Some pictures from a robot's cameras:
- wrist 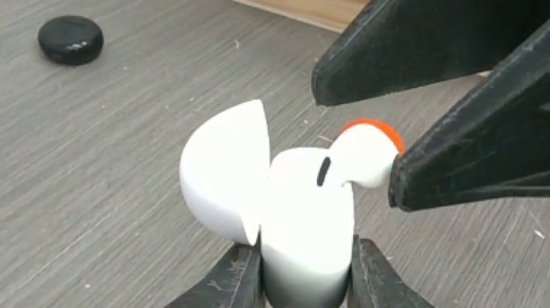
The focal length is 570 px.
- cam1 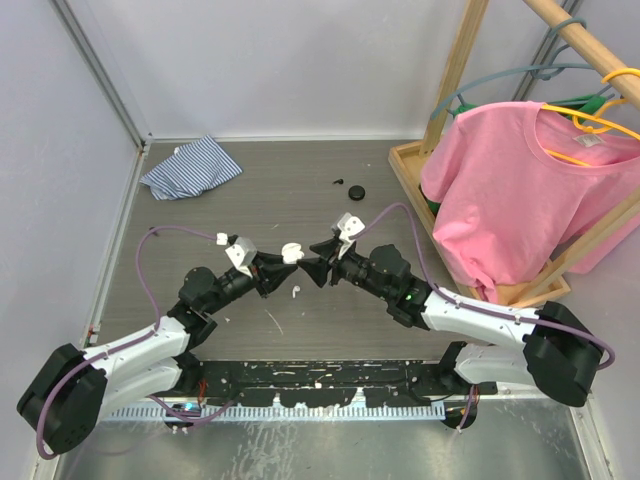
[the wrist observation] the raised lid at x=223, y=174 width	1.9 cm
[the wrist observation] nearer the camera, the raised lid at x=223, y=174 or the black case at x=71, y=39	the raised lid
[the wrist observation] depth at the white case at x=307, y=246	11.8 cm
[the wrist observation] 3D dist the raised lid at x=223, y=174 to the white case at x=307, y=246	2.3 cm
